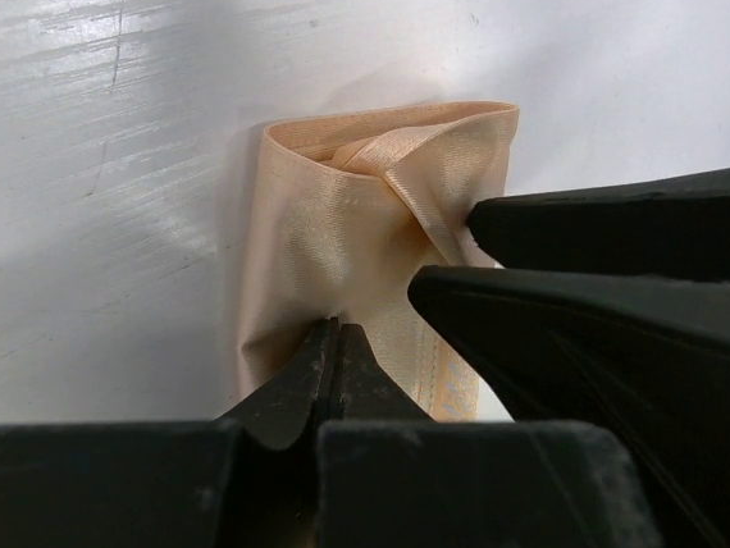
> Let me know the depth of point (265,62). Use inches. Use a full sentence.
Point (265,62) is at a depth of 4.8 in.
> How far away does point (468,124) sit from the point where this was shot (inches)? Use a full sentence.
Seen from the camera, point (468,124) lies at a depth of 5.5 in.
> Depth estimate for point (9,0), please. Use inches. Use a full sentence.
Point (9,0) is at a depth of 3.5 in.
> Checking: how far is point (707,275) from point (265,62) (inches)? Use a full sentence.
The vector from point (707,275) to point (265,62) has a length of 4.5 in.
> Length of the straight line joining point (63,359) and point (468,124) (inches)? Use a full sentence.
The distance from point (63,359) to point (468,124) is 4.6 in.
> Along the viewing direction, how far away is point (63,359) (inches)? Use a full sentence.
The image puts point (63,359) at a depth of 4.3 in.
